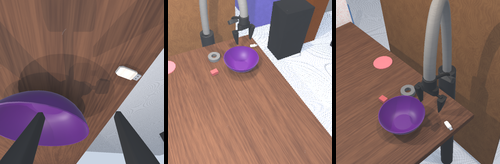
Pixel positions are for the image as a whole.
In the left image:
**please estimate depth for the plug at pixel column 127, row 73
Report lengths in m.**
around 0.159 m

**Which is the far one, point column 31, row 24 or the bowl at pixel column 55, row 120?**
the bowl at pixel column 55, row 120

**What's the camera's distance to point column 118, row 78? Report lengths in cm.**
around 17.5 cm

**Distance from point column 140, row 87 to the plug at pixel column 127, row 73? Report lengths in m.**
around 1.548 m

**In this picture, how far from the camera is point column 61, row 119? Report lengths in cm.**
around 25.9 cm

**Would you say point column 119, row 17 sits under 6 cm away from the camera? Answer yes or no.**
no

